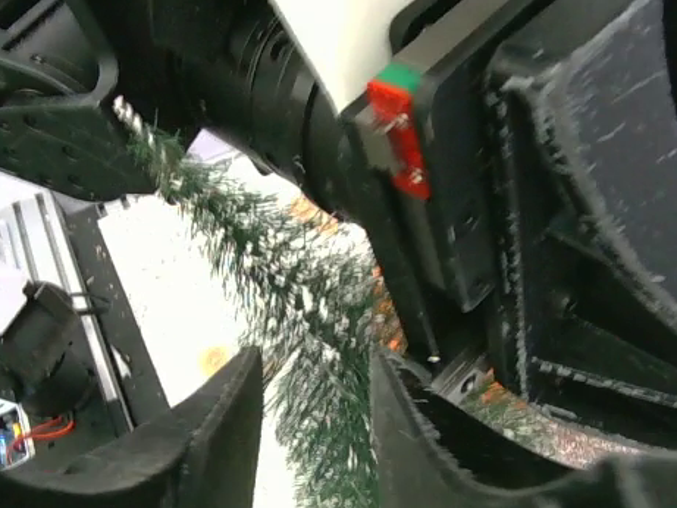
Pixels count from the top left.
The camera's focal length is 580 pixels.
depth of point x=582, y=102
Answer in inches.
approximately 2.9in
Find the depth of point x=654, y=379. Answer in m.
approximately 0.113m
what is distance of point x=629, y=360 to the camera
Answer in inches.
approximately 4.6in
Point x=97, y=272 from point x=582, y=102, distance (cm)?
approximately 64.7cm
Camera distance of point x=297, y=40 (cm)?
approximately 8.5cm
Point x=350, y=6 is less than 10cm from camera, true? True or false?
true
